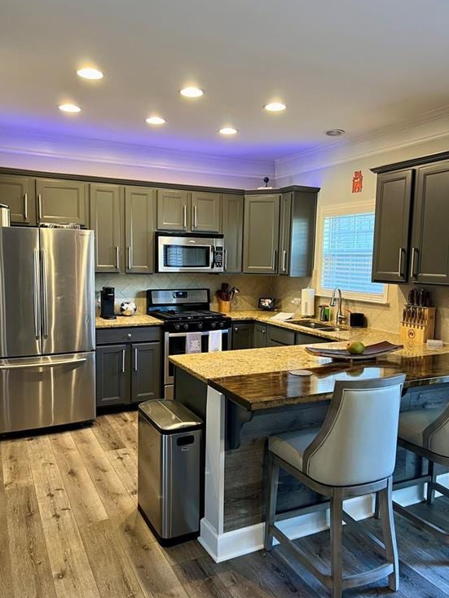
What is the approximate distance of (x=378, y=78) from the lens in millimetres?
2998

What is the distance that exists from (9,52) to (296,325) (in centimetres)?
325

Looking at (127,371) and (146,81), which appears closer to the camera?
(146,81)

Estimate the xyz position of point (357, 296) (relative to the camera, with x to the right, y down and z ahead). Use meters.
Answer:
(1.32, -0.02, 4.57)

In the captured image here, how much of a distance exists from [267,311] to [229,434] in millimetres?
3456

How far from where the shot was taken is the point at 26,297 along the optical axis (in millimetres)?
3878

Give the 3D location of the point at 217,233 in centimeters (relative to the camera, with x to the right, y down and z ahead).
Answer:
(-8, -75, 530)

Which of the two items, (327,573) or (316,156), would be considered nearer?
(327,573)

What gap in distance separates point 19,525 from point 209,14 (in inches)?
117

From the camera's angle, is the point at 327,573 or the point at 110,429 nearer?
the point at 327,573

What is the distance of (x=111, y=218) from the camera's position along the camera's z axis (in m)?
4.75

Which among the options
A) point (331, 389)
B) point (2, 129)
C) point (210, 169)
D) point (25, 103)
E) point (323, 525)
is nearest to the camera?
point (331, 389)

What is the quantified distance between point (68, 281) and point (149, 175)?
69.9 inches

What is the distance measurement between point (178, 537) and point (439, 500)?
5.81 ft

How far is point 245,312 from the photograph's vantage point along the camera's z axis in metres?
5.65

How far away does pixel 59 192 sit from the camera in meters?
4.50

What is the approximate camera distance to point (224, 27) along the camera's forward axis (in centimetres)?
236

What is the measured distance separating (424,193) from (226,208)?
2371mm

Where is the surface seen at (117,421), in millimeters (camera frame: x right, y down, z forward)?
(-1037, 1192, 4440)

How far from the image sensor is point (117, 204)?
4.77m

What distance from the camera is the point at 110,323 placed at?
14.8ft

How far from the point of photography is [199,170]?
17.8ft

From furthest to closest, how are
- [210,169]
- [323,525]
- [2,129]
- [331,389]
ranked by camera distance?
[210,169] → [2,129] → [323,525] → [331,389]
